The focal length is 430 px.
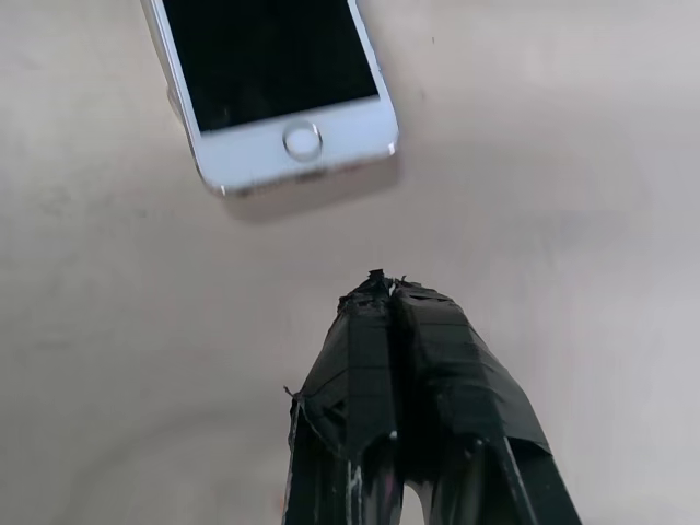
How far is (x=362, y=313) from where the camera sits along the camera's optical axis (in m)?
0.080

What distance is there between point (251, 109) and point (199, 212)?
3.2 cm

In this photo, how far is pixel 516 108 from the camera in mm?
140

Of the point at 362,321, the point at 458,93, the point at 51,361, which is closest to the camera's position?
the point at 362,321

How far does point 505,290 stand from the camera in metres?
0.136

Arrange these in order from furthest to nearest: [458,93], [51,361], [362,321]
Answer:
1. [458,93]
2. [51,361]
3. [362,321]

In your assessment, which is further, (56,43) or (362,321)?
(56,43)

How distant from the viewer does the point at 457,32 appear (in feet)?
0.455

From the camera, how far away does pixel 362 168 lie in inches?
5.09

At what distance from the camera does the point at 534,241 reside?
13.8 centimetres

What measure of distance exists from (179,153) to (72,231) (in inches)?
1.36

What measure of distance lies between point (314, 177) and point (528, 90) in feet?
0.254

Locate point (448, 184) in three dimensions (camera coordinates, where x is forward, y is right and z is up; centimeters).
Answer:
(13.5, 3.2, 2.4)

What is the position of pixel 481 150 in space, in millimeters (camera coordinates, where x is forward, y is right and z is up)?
(137, 43, 36)

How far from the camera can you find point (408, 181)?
13.3 cm

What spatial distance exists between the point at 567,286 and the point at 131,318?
0.427ft

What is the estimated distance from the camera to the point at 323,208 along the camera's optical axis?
0.414 feet

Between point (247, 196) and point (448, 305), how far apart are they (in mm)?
68

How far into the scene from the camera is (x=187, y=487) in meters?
0.107

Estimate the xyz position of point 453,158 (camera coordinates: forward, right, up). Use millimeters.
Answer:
(136, 34, 33)

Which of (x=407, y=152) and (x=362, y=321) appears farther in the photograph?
(x=407, y=152)
